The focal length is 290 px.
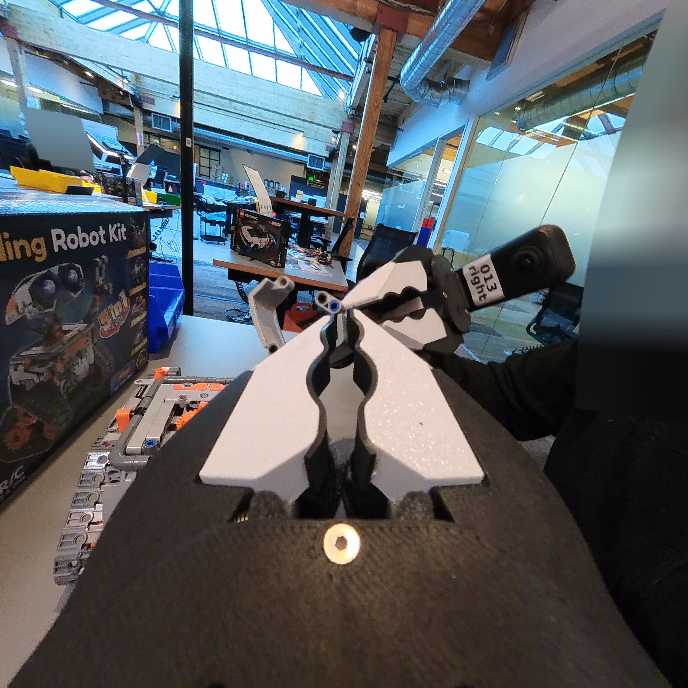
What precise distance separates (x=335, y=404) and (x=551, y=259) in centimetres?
33.4

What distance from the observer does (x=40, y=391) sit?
0.820 feet

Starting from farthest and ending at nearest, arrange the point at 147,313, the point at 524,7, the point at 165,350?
1. the point at 524,7
2. the point at 165,350
3. the point at 147,313

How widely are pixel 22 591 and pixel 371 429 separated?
29.0cm

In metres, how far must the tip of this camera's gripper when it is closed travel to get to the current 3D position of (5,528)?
0.31

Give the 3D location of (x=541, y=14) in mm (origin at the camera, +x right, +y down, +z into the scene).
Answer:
(1798, -2992, 2621)

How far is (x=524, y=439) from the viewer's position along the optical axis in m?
0.43

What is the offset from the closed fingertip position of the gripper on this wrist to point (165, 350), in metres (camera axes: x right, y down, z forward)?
(-0.302, 0.027, 0.337)

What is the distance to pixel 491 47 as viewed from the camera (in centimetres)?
322.3

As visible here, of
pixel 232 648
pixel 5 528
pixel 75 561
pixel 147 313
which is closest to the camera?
pixel 232 648

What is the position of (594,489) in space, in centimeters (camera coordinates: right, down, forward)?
(25.2, 14.6, 29.1)

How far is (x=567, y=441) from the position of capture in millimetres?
343

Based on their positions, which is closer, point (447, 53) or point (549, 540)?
point (549, 540)

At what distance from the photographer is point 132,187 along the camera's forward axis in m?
2.56

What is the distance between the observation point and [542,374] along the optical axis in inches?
15.68

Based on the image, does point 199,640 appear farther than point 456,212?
No

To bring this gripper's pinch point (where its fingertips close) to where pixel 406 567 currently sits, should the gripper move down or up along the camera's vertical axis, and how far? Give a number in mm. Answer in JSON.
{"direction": "down", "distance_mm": 51}

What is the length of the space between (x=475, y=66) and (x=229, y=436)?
498.5cm

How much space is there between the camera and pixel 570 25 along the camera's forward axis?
227.7 centimetres

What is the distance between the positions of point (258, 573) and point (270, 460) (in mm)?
23

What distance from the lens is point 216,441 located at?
0.07 m

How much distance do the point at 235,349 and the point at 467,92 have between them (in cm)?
505.6

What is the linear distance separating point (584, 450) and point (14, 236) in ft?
1.79

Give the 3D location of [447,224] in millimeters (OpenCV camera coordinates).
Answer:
(1429, -1651, 3976)

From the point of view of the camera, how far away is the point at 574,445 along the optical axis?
332 mm

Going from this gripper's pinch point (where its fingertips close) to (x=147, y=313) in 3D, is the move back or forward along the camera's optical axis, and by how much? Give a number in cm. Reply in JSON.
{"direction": "forward", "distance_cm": 26.1}

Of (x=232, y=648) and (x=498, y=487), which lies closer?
(x=232, y=648)
